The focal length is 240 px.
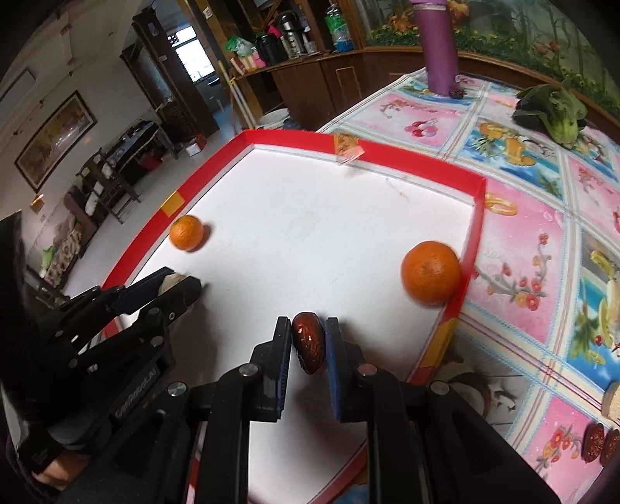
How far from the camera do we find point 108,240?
7.268 ft

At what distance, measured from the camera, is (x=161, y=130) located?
98.95 inches

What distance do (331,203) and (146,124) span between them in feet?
12.569

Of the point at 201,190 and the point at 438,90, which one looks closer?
the point at 201,190

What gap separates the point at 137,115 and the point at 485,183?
16.450 ft

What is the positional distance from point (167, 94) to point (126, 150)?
132.9cm

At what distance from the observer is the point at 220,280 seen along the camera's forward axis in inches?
6.50

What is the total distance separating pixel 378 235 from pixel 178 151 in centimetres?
385.9

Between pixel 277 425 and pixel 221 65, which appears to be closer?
pixel 277 425

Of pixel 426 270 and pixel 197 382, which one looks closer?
pixel 426 270

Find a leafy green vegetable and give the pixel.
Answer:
(554, 111)

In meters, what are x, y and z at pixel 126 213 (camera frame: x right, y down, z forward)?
(-2.358, -0.635, 2.419)

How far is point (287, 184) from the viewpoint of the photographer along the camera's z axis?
8.07 inches

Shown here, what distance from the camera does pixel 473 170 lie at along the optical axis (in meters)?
0.166

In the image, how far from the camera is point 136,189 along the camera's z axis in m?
2.825

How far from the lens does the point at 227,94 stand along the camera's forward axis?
1597 mm

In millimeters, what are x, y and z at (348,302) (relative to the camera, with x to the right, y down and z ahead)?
(23, 23, 132)

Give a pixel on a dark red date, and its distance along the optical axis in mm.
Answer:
[308, 341], 108 mm

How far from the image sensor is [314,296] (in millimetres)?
140
